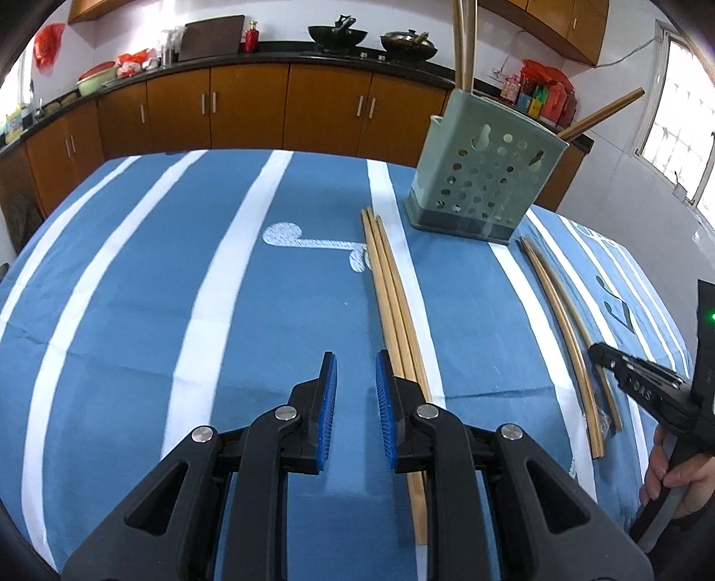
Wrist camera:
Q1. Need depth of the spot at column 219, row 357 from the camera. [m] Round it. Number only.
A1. 0.14

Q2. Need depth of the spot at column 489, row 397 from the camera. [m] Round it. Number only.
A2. 0.16

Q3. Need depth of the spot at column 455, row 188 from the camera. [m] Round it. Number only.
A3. 0.23

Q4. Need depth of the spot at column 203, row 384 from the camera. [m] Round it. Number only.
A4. 0.13

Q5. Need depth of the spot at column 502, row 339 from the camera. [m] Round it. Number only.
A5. 0.19

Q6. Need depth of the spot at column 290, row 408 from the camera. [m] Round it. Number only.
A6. 0.08

